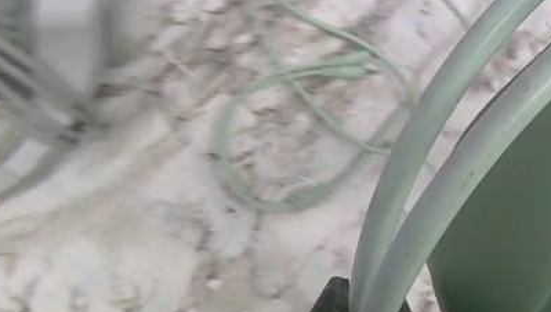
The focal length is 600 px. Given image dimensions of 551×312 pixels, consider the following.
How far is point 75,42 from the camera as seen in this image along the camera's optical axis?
11.15 inches

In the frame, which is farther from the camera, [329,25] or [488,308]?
[329,25]

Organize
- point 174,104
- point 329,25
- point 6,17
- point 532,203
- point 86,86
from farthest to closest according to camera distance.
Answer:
point 329,25 → point 174,104 → point 86,86 → point 6,17 → point 532,203

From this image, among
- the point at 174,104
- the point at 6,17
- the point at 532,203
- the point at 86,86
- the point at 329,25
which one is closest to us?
the point at 532,203

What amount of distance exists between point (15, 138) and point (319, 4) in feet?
0.66

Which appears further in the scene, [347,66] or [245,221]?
[347,66]

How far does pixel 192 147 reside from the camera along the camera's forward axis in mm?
381

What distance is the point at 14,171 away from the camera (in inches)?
11.65

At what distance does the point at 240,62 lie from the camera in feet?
1.30

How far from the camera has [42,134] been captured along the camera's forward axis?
0.967ft

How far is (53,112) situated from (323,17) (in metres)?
0.20

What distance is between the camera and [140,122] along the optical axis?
372 mm

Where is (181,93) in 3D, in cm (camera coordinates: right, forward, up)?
(-5.4, 38.2, 3.7)

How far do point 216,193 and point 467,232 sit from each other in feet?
0.92

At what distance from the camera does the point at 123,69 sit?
1.219 ft

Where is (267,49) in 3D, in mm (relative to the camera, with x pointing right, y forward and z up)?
(-3, 403, 68)

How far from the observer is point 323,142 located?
41.1 cm

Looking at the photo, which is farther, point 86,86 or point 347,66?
point 347,66

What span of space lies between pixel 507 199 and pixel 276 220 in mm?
294

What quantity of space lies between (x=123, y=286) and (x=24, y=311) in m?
0.05

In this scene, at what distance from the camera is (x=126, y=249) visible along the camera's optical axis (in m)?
0.36

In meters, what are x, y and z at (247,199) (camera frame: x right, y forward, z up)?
(-0.016, 0.389, -0.028)

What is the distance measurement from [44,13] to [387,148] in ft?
0.78
